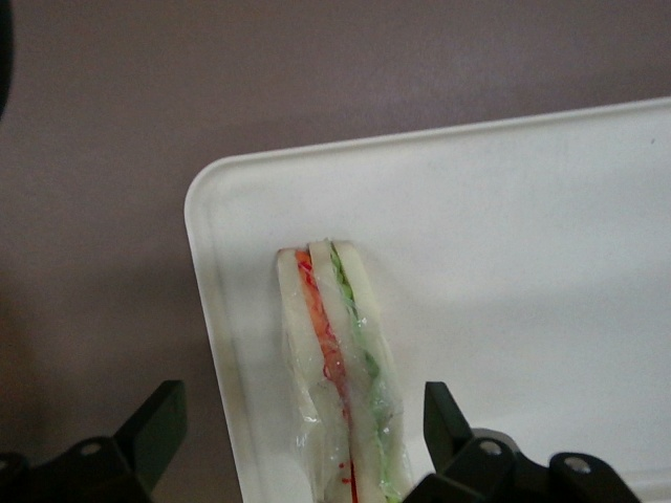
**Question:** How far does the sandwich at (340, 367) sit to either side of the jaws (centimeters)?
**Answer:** right: 1.3

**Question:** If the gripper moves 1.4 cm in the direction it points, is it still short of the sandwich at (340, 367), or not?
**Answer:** yep

